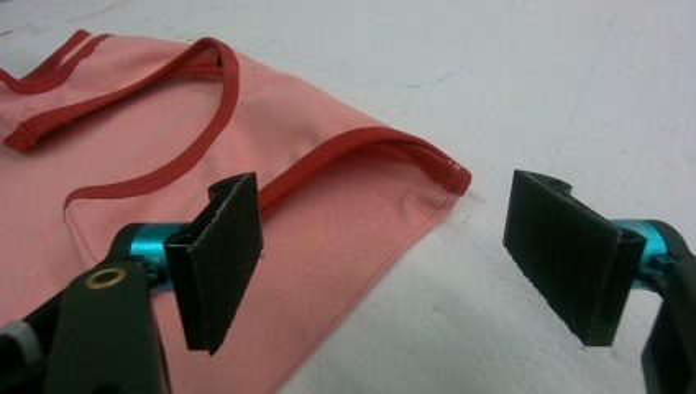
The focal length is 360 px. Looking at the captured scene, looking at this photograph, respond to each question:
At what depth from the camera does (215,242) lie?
7.8cm

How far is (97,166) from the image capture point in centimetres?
19.4

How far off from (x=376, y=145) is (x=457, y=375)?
9.7cm

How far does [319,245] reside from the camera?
0.147 m

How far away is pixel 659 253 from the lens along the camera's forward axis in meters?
0.070

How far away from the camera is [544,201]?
0.285 ft

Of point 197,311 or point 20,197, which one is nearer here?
point 197,311

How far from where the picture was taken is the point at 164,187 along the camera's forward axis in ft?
0.576

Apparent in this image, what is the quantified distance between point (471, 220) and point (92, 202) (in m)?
0.176

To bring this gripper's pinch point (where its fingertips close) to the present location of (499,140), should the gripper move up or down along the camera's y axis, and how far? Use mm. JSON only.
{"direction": "up", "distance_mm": 37}

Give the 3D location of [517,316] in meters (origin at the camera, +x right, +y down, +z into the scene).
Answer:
(0.058, 0.040, 0.119)

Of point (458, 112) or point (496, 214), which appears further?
point (458, 112)

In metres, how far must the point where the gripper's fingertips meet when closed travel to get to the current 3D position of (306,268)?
0.042

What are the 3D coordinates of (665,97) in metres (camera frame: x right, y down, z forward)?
(0.172, -0.054, 0.191)

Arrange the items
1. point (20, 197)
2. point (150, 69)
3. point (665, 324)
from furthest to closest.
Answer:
point (150, 69)
point (20, 197)
point (665, 324)

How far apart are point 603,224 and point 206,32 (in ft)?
1.118

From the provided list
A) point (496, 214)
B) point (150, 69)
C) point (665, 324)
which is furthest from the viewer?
point (150, 69)

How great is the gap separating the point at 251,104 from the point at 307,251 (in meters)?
0.101

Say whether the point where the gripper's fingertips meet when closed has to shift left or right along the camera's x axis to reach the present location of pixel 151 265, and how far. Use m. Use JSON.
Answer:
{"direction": "left", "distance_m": 0.050}

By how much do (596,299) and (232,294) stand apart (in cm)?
8.0

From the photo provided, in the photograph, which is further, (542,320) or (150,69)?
(150,69)

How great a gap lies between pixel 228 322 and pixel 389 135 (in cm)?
9.9

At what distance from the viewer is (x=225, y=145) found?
7.52 inches

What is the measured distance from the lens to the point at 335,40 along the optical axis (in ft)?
0.913

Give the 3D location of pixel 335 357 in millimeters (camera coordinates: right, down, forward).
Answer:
(-4, 52, 117)

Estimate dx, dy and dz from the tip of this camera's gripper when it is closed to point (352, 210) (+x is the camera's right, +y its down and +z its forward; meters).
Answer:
(-0.007, -0.002, 0.045)

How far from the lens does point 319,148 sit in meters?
0.150
